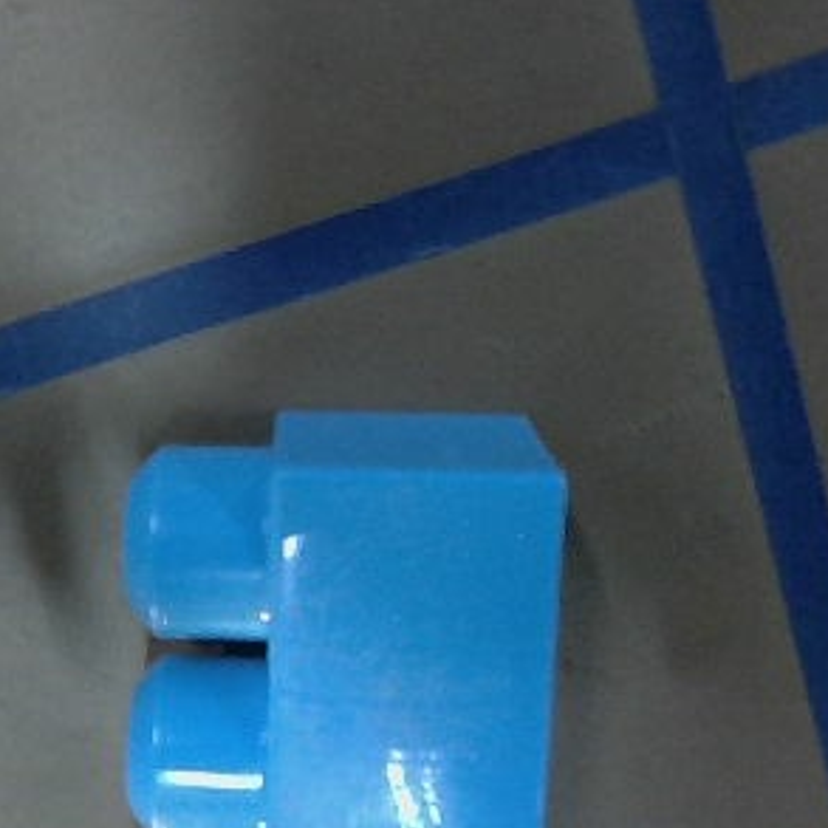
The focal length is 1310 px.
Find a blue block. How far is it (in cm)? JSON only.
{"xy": [337, 787], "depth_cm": 17.9}
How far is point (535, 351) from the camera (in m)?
0.192
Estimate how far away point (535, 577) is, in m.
0.170
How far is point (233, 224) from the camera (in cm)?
18.9
